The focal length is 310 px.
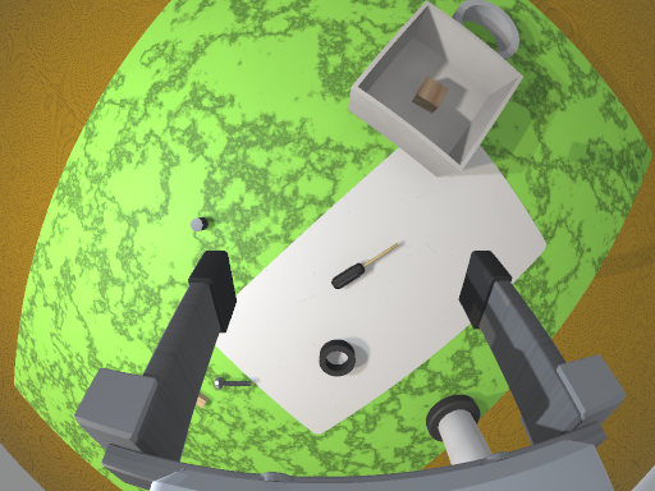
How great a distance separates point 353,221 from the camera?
39.6cm

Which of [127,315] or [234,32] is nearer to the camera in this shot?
[234,32]

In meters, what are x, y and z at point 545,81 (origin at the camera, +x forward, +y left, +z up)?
(0.354, -0.335, 0.253)

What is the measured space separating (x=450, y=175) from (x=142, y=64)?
0.487 metres

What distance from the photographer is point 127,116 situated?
384mm

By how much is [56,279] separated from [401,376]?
2.053 feet

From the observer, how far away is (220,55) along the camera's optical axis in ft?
1.209

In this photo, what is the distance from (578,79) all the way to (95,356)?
97.9 cm

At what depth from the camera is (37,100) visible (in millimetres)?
1158

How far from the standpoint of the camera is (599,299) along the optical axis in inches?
47.98

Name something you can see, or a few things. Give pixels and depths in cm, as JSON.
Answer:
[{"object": "screwdriver", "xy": [355, 271], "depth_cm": 38.9}, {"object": "bin", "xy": [450, 67], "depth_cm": 35.7}, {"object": "block", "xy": [430, 95], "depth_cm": 33.7}, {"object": "bolt", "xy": [229, 382], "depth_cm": 42.5}, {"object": "cap", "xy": [198, 224], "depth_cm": 38.5}]

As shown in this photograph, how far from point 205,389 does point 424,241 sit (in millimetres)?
404

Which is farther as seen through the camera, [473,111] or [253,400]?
[253,400]

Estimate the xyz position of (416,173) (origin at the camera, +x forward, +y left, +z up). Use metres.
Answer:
(0.384, -0.114, 0.093)

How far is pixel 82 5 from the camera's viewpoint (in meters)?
1.065

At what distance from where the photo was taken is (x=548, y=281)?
0.399 meters

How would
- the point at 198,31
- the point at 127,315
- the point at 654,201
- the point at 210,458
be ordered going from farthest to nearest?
the point at 654,201
the point at 210,458
the point at 127,315
the point at 198,31

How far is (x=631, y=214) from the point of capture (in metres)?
1.143
